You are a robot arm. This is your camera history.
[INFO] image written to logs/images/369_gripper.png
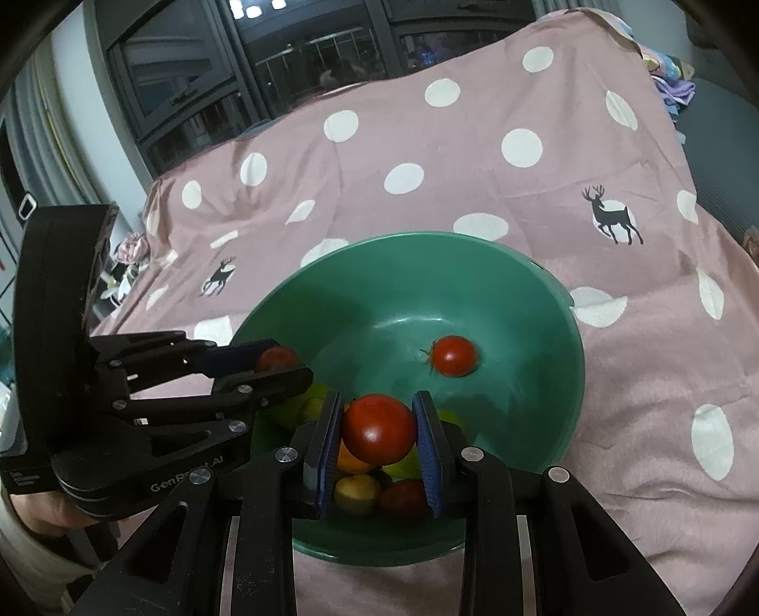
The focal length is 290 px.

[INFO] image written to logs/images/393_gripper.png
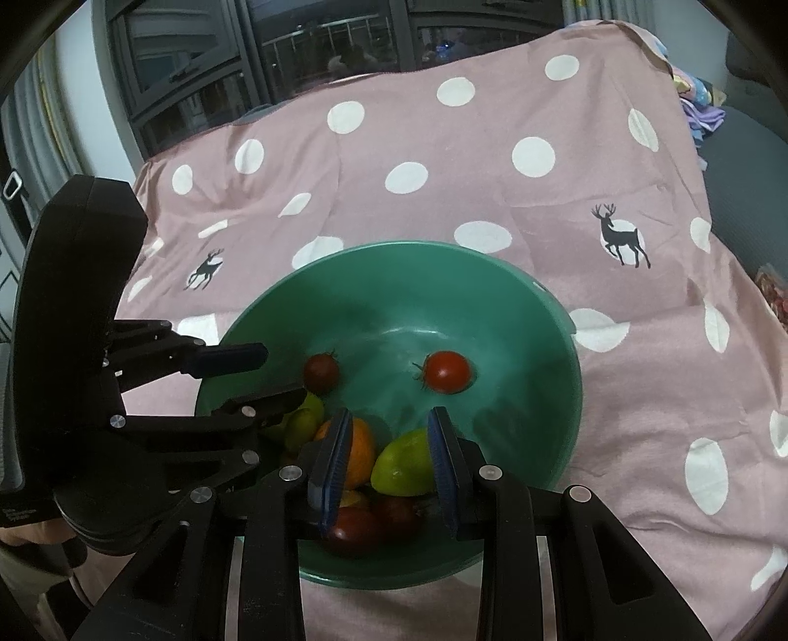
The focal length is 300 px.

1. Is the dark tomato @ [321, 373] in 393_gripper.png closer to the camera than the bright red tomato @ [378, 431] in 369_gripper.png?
no
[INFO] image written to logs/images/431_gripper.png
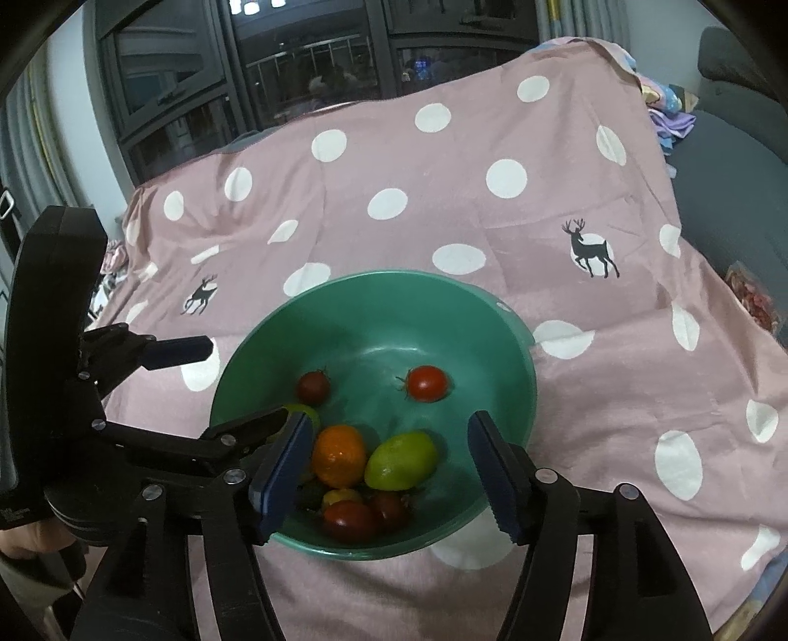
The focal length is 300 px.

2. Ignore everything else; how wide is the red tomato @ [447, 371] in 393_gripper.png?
38mm
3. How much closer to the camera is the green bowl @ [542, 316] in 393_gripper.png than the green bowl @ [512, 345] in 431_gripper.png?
26mm
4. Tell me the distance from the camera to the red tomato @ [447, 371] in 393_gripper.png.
198mm
